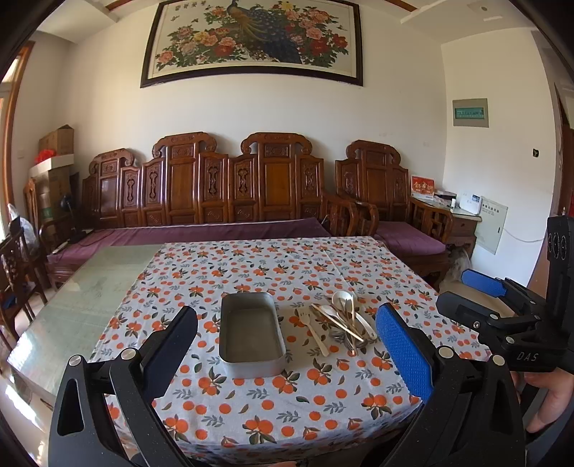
Question: Depth-wise, which is further back, point (335, 136) or point (155, 246)?
Answer: point (335, 136)

Question: Depth-wise, which is further back, point (330, 345) or point (183, 112)?
Answer: point (183, 112)

Question: Depth-wise, which is further back, point (379, 378) or point (178, 188)?
Answer: point (178, 188)

